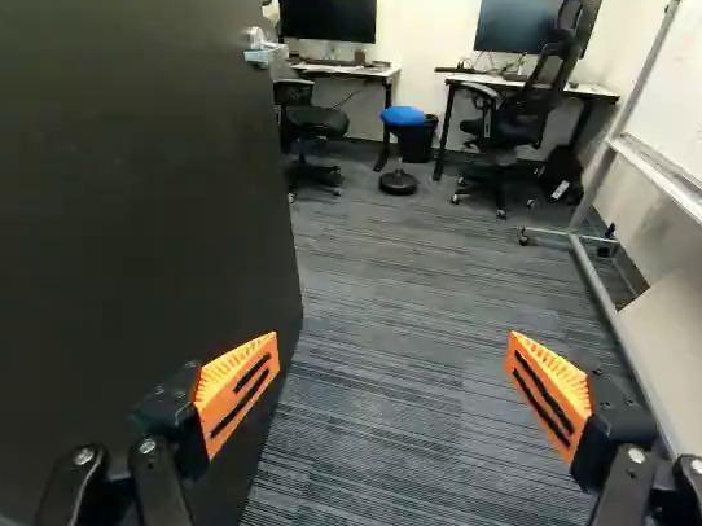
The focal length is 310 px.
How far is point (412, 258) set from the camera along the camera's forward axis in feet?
5.856

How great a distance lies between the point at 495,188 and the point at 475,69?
1.111m

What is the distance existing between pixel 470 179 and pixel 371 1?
158.7cm

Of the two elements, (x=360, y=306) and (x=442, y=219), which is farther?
(x=442, y=219)

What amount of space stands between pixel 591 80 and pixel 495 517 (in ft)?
10.476

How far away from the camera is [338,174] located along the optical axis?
8.913 feet

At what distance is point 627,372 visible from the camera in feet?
3.751

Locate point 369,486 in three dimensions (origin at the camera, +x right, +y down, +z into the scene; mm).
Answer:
(57, 668, 901)

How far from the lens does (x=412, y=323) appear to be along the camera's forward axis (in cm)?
138.9

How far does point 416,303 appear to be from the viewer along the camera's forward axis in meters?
1.487

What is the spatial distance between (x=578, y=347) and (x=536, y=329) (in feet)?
0.587

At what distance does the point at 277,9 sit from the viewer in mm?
2704

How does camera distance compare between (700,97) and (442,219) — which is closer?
(700,97)

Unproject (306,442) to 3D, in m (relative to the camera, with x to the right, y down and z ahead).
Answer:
(-0.143, 0.586, 1.011)

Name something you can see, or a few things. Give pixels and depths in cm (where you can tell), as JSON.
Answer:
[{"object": "floor", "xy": [398, 297], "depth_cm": 152.7}, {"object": "door", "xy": [114, 205]}, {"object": "monitor", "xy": [327, 13], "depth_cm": 256.9}, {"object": "pale wall", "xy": [430, 4], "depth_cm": 250.2}, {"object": "blue stool", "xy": [404, 115], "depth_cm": 210.2}, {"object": "bin", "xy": [420, 143]}]

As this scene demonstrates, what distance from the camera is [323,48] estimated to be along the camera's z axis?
2881mm

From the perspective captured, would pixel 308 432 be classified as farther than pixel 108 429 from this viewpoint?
Yes

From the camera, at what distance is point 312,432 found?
1.036 meters
